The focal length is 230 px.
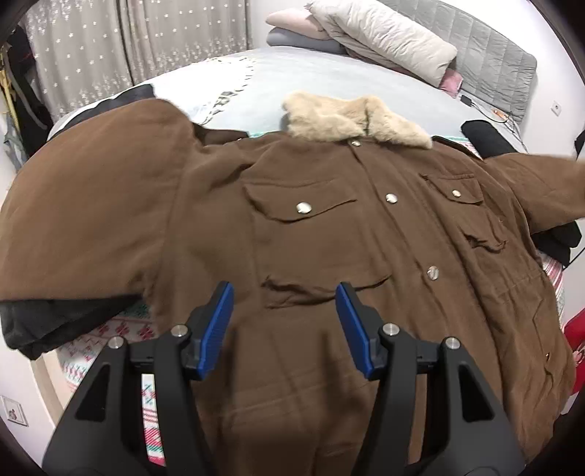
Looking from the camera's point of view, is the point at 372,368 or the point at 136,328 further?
the point at 136,328

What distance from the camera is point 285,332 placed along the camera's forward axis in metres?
0.151

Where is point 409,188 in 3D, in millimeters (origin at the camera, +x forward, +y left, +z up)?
(242, -152, 58)

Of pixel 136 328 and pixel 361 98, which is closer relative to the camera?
pixel 136 328

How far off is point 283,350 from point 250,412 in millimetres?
51

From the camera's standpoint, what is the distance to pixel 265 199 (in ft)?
0.711

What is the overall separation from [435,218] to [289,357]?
0.214 metres

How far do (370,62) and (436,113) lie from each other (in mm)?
635

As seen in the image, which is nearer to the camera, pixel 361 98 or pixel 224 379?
pixel 224 379

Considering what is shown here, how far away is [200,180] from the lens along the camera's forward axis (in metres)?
0.199

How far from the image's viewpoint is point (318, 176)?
0.245 metres

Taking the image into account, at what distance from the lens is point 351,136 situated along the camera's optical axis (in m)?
0.289

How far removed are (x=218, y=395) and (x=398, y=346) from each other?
122 millimetres

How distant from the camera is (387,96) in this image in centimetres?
53.2

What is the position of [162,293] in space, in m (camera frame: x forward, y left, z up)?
(0.145, 0.091, -0.042)

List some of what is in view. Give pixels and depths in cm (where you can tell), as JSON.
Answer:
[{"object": "bed", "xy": [321, 76]}, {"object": "brown coat", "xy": [329, 227], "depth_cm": 20.4}]

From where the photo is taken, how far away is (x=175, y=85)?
1.862 ft

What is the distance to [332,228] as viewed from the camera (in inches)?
8.01
